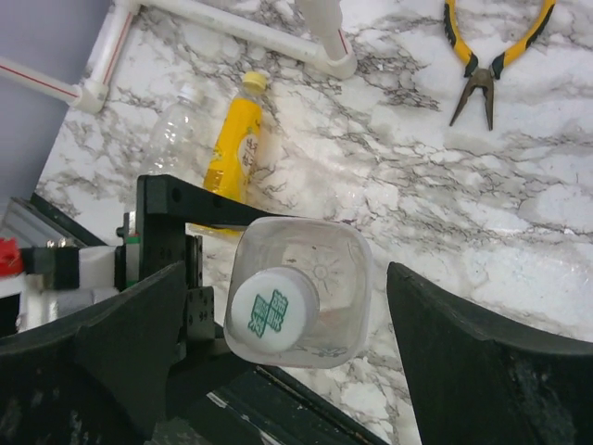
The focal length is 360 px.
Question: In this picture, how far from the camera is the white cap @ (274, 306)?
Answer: The depth is 12.9cm.

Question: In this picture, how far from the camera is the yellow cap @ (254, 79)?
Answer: The depth is 46.8cm.

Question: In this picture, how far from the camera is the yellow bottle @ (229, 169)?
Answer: The depth is 43.1cm.

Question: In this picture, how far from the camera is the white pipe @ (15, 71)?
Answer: The depth is 45.2cm.

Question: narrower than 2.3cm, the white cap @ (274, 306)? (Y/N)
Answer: N

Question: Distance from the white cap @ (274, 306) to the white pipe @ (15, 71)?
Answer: It comes to 52.5cm.

